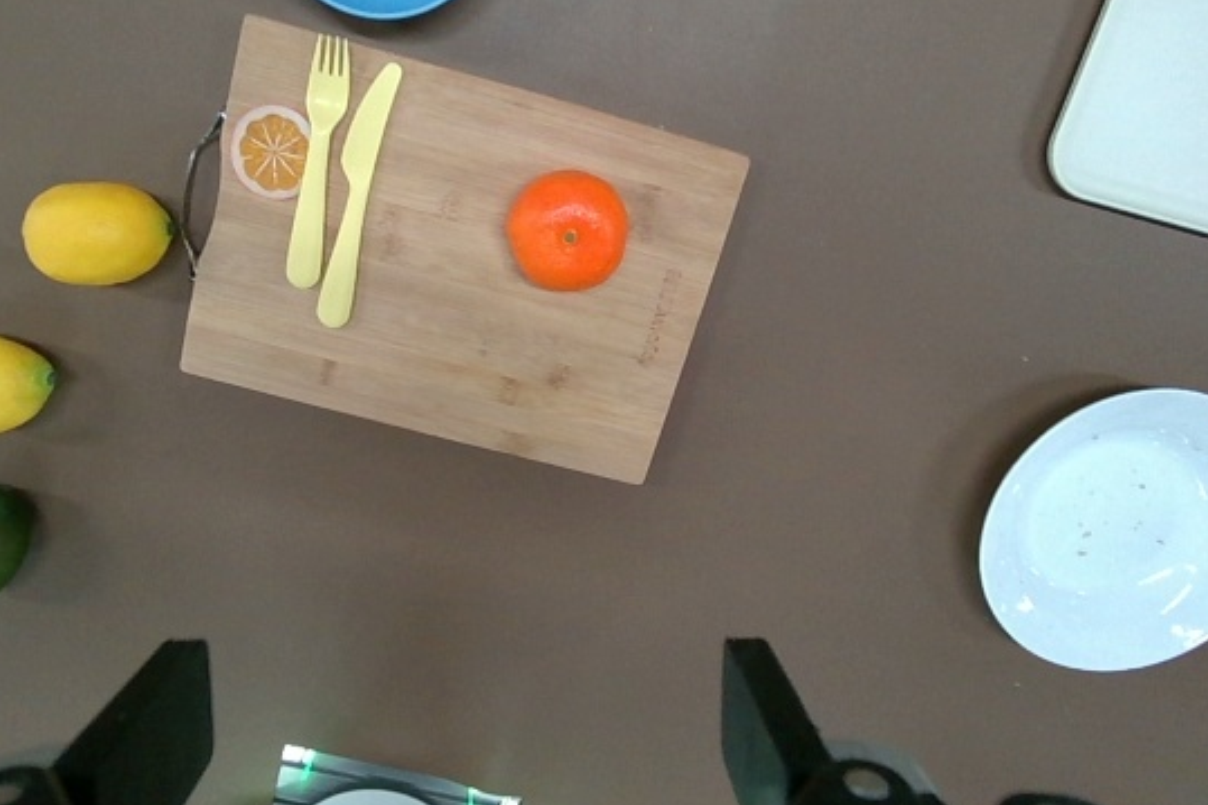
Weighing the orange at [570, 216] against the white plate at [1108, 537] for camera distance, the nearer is the orange.
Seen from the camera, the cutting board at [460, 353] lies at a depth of 0.589 meters.
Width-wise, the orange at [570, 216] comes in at 0.071 meters.
